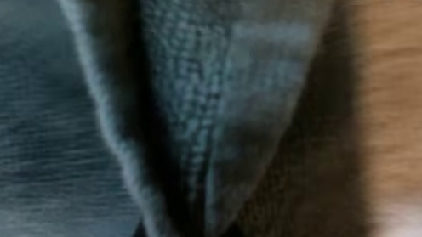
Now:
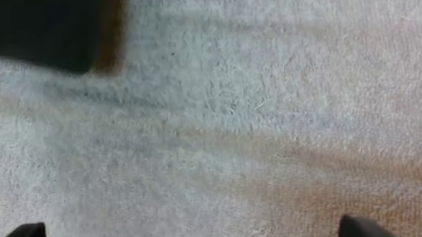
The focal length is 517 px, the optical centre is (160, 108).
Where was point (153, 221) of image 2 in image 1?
out of view
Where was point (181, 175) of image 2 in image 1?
out of view
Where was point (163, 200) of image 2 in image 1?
out of view
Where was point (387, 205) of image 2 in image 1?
out of view
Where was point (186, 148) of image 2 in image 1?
out of view
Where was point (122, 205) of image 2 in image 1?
out of view
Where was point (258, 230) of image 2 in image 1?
out of view
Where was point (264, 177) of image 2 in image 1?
out of view
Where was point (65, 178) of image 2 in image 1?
out of view
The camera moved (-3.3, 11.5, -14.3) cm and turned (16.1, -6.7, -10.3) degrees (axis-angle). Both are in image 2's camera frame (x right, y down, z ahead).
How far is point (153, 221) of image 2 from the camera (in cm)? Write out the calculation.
Same point in image 1: out of view, so can't triangulate
Depth ≈ 32.0 cm
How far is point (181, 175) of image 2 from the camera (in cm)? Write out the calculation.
Same point in image 1: out of view, so can't triangulate
Depth ≈ 31.6 cm
